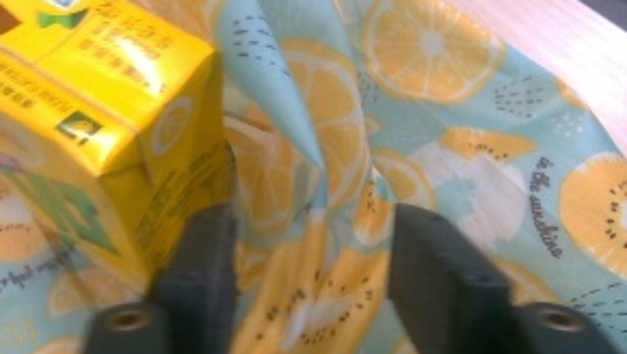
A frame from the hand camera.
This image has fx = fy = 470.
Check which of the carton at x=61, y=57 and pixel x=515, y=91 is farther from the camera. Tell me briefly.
Probably pixel x=515, y=91.
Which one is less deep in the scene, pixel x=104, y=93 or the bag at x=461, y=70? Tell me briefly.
Closer: pixel x=104, y=93
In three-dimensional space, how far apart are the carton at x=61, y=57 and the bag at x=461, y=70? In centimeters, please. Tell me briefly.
14.2 cm or so.
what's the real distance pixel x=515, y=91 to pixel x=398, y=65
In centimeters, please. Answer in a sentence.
That's roughly 4.4 cm.
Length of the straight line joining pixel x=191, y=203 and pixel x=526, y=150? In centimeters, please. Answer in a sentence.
They're about 11.8 cm apart.
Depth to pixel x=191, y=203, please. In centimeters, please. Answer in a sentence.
I'd say 12.4 cm.
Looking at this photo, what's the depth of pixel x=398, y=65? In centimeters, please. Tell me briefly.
Estimated at 19.5 cm.
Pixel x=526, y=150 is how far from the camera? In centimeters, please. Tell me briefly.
Somewhere near 17.2 cm.
